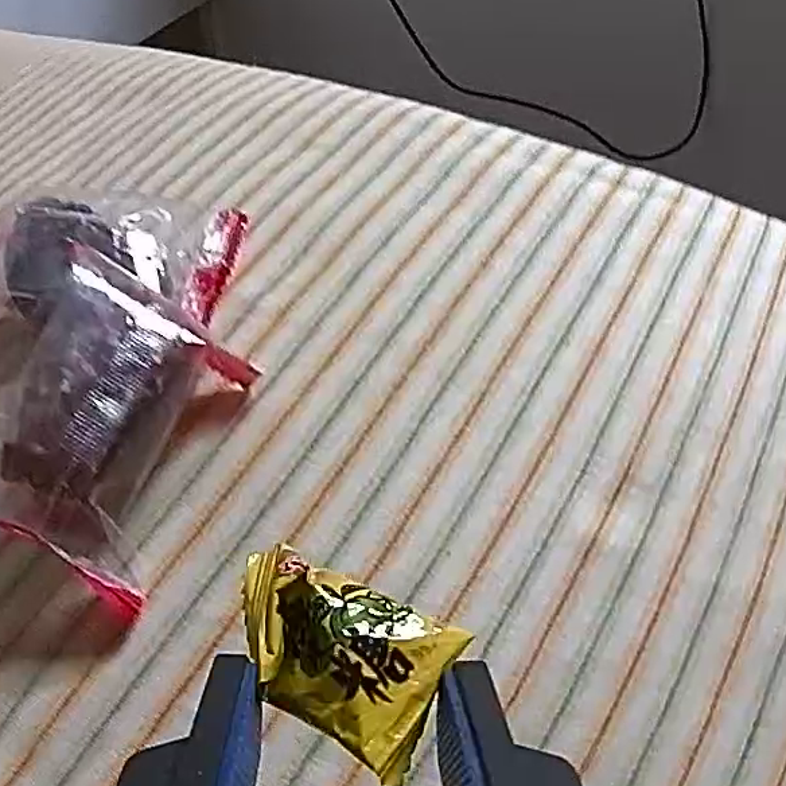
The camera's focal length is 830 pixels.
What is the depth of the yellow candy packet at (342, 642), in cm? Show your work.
True span ≈ 2.2 cm
Edge pixels: (303, 722), (370, 586)
Apparent span = √((370 − 303)² + (722 − 586)²) = 152 px
Depth = focal length × true span ÷ apparent span = 830 × 2.2 ÷ 152 = 12.0 cm
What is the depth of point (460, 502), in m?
0.17
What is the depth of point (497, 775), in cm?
8.9
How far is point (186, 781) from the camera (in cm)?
8.7
